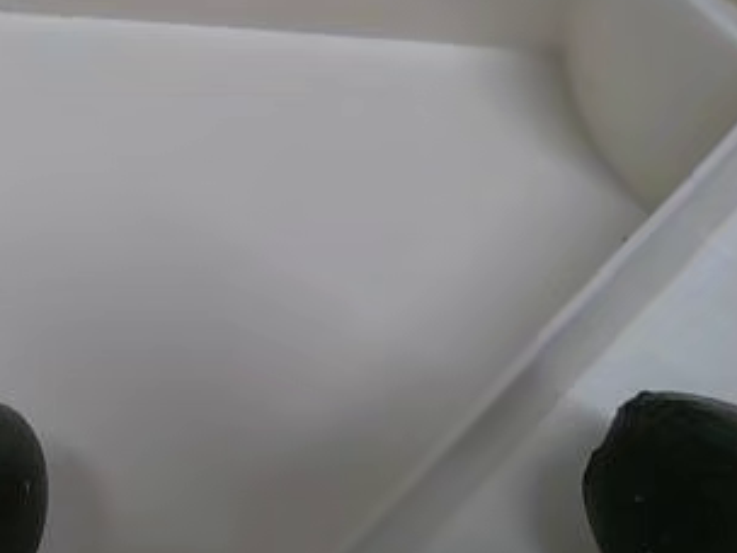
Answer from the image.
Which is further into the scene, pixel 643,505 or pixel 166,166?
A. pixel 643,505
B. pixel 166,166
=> B. pixel 166,166
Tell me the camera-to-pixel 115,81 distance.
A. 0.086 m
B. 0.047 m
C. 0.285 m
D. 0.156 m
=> D. 0.156 m
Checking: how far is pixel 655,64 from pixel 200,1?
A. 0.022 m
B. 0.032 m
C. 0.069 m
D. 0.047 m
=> C. 0.069 m
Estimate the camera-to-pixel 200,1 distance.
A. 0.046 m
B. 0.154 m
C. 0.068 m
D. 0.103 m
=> B. 0.154 m
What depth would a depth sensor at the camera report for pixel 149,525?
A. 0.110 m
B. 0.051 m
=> A. 0.110 m
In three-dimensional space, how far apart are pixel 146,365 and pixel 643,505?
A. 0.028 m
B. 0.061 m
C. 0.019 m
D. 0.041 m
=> B. 0.061 m
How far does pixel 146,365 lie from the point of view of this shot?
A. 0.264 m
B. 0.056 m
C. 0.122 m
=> C. 0.122 m
